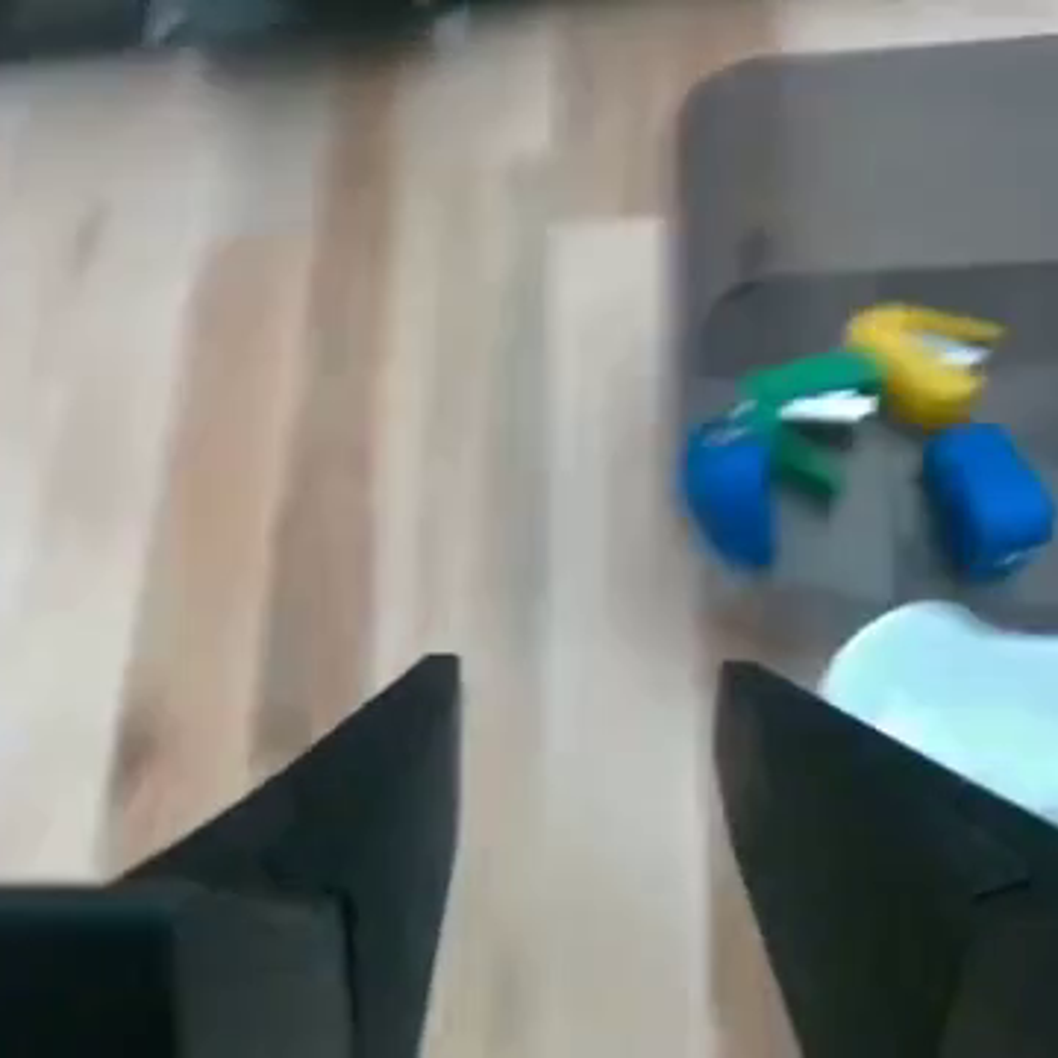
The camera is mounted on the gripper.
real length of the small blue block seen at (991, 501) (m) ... 0.041
